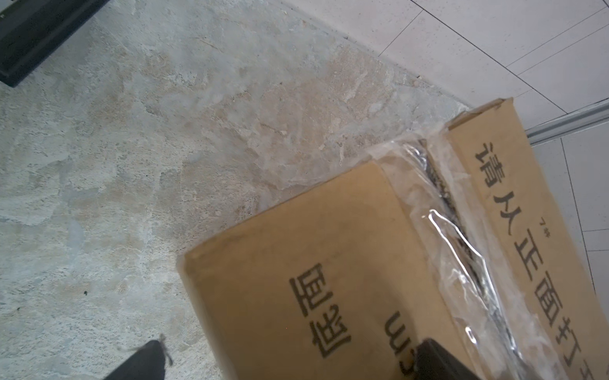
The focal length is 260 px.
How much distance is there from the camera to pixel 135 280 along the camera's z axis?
20.6 cm

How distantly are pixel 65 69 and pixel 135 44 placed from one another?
64mm

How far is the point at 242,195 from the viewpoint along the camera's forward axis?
270 millimetres

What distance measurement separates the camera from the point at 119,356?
0.618 ft

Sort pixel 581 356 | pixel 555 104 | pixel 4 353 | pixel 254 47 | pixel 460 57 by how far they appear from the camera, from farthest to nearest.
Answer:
pixel 555 104 → pixel 460 57 → pixel 254 47 → pixel 4 353 → pixel 581 356

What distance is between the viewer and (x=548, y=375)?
0.384 ft

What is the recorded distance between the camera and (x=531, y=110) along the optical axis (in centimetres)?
60.3

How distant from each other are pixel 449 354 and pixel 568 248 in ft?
0.43

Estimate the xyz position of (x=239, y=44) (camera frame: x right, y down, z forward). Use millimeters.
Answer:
(-79, -162, 316)

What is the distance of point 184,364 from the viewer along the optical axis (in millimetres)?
208

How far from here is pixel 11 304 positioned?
0.17 metres

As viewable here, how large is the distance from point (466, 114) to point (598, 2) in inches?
17.18

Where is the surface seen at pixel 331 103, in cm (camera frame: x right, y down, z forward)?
(3.6, -11.0, 36.7)

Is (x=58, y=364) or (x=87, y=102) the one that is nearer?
(x=58, y=364)

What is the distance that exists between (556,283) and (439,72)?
1.517 ft

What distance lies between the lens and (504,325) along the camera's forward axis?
112 mm

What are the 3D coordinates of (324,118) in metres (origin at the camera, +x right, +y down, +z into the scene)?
(0.025, -0.088, 0.354)

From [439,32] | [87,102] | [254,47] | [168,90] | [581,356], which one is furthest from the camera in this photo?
[439,32]

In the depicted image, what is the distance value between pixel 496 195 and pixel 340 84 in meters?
0.29

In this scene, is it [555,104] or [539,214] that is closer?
[539,214]

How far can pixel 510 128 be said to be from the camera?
161 mm

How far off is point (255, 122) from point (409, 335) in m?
0.26

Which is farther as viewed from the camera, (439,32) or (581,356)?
(439,32)
